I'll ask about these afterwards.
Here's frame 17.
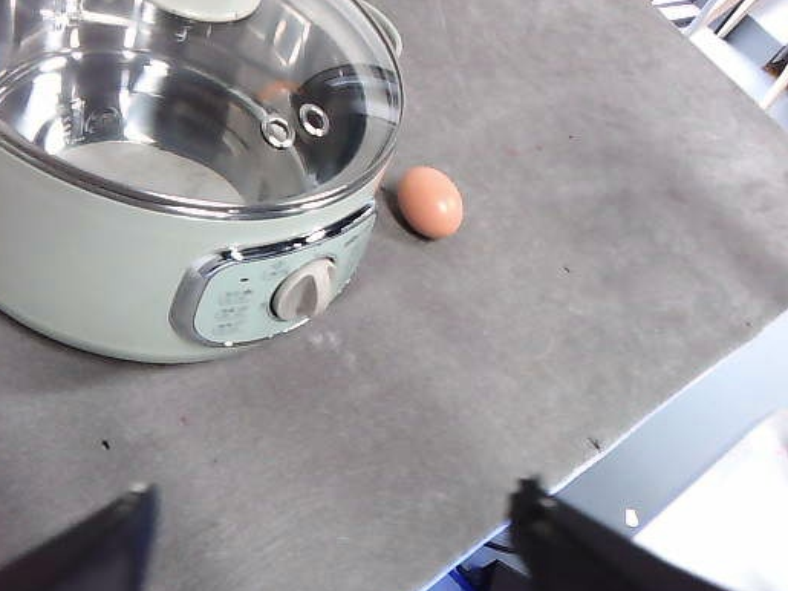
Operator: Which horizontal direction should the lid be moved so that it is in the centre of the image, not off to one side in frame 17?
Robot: Right.
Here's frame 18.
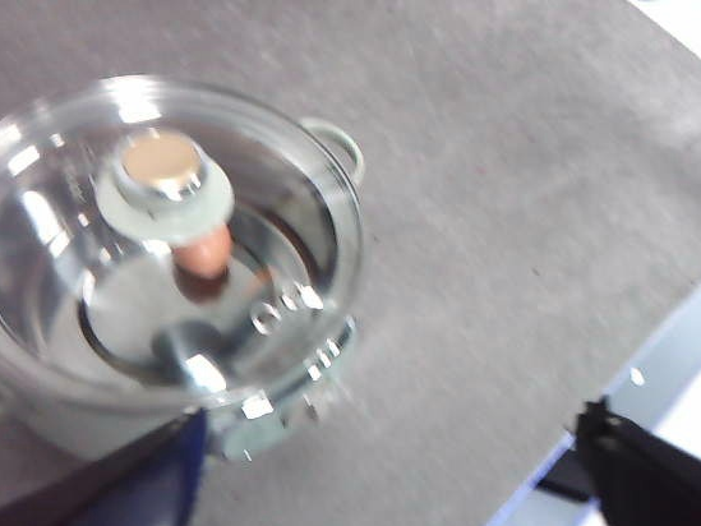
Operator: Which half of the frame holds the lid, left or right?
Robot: Left.
